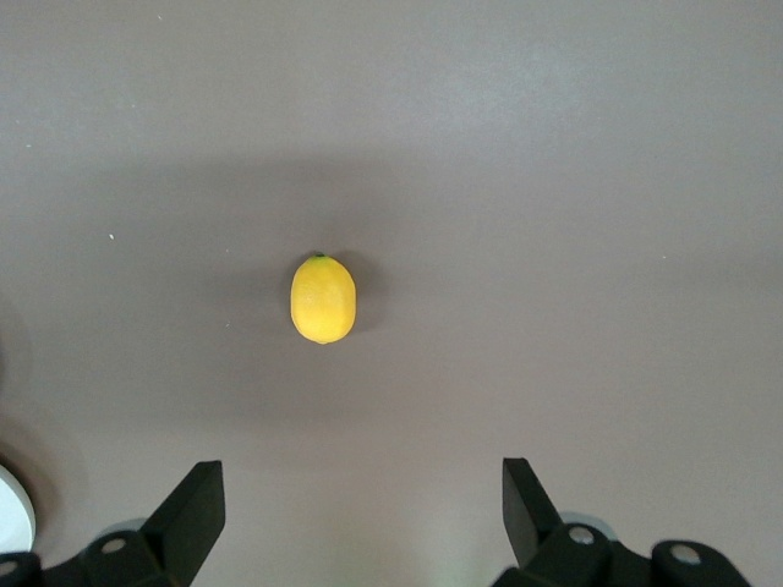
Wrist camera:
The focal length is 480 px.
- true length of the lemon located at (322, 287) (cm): 8
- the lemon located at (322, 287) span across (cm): 6
